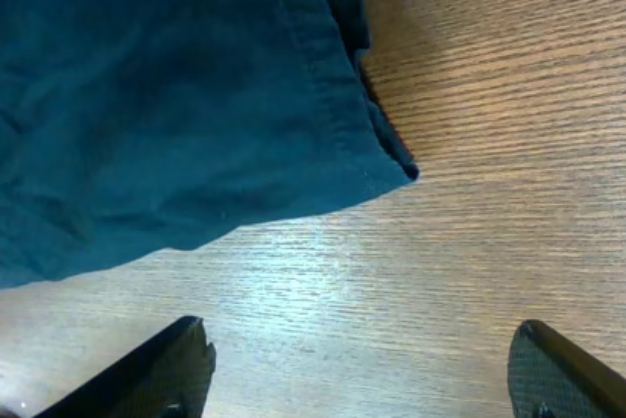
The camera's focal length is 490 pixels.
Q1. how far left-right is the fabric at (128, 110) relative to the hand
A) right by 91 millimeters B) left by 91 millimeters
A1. B)

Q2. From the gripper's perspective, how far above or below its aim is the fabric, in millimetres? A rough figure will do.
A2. up by 10 millimeters

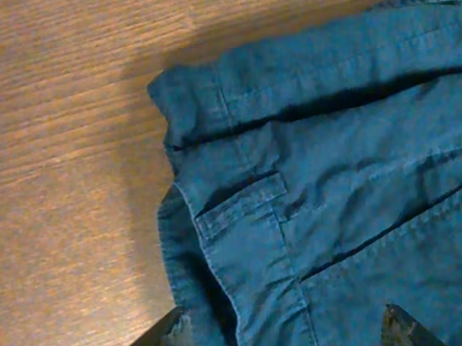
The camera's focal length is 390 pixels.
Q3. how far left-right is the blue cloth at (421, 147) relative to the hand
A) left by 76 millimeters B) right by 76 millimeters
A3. B)

